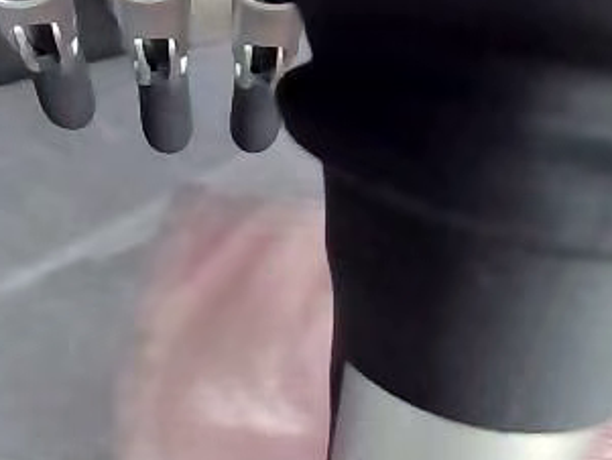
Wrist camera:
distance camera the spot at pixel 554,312 5.6 centimeters
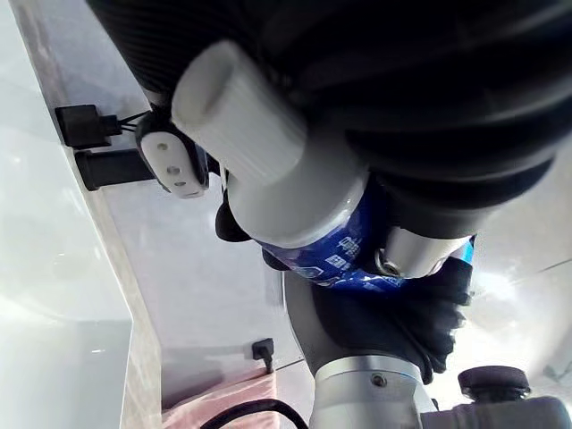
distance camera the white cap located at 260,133 5.6 centimeters
